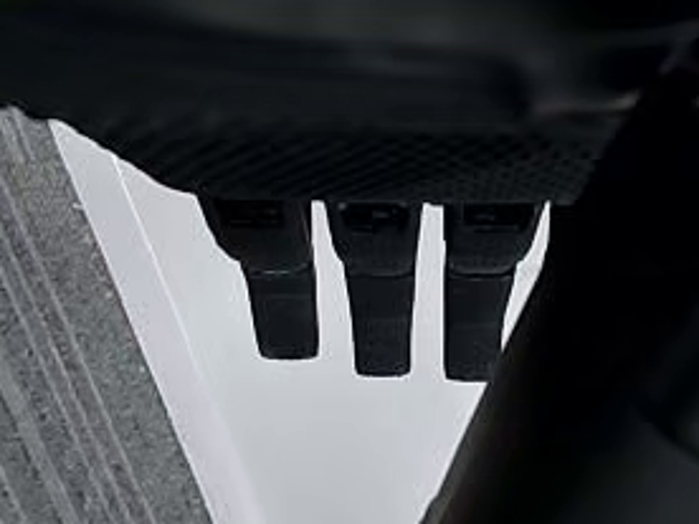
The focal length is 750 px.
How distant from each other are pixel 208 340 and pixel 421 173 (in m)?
0.490

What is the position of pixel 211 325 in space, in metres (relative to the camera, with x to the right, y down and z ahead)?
(-0.095, 0.044, 0.542)

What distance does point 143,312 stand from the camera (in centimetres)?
62.9

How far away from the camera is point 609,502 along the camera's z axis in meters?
0.044

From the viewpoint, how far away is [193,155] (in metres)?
0.078

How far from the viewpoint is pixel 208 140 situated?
7.4cm

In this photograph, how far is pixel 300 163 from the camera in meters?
0.079

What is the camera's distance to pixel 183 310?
1.867ft

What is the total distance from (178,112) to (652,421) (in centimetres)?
4.3

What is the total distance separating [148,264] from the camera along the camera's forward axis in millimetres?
594

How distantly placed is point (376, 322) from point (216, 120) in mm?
114

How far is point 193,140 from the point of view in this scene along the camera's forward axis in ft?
0.243

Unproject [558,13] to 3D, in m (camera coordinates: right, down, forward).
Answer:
(0.013, -0.015, 0.049)

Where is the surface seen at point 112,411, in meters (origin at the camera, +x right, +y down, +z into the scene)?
(-0.192, 0.122, 0.630)

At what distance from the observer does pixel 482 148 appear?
0.236 feet

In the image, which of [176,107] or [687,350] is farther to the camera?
[176,107]

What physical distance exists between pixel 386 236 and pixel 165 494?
0.572 metres

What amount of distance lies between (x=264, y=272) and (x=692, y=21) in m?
0.101

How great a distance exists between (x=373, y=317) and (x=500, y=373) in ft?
0.397
